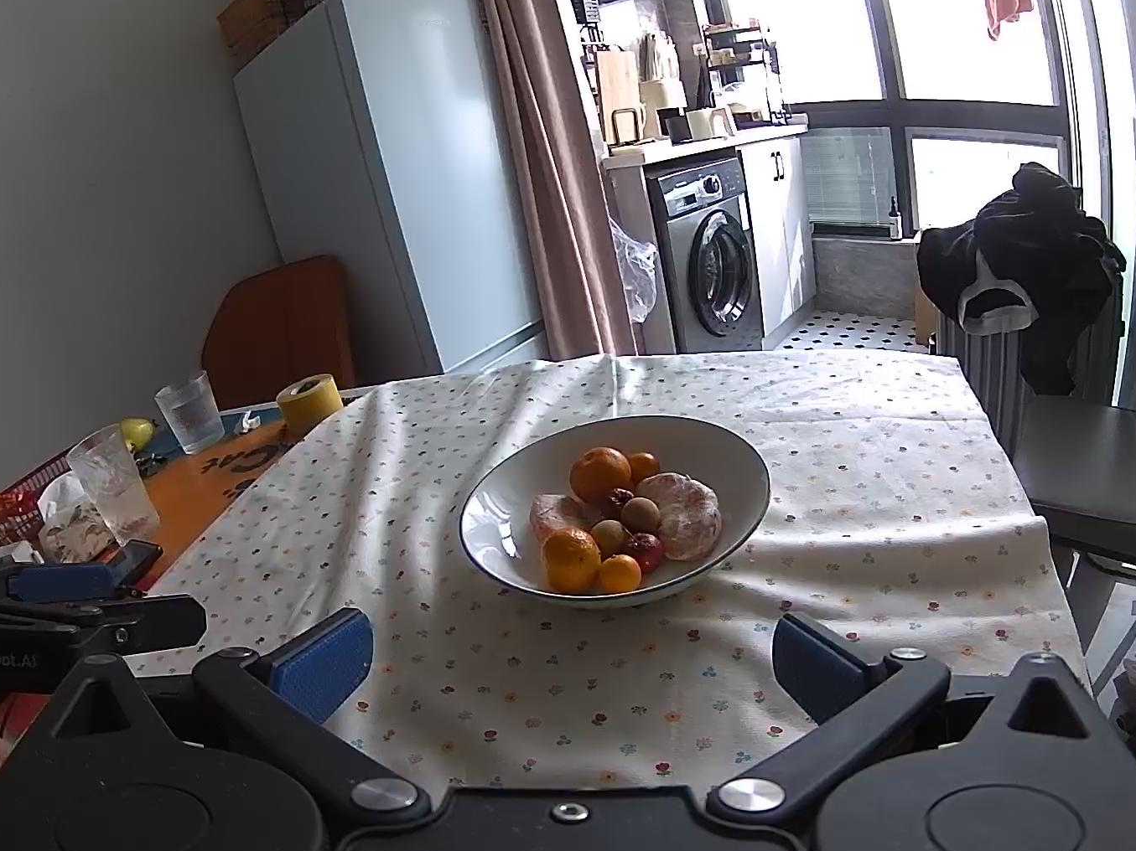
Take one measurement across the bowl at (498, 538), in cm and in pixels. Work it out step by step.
Physical size ~ 19.8 cm
Edges: (462, 541), (768, 484)
Apparent size = sqrt((768 - 462)**2 + (541 - 484)**2) = 311 px
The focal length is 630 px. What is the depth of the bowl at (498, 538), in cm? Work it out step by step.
Depth = focal length * physical size / apparent size = 630 * 19.8 / 311 = 40.1 cm
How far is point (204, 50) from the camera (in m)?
1.10
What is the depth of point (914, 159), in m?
2.24
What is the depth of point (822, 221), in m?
2.68
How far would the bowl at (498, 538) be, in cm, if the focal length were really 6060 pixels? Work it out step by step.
Depth = focal length * physical size / apparent size = 6060 * 19.8 / 311 = 385.8 cm
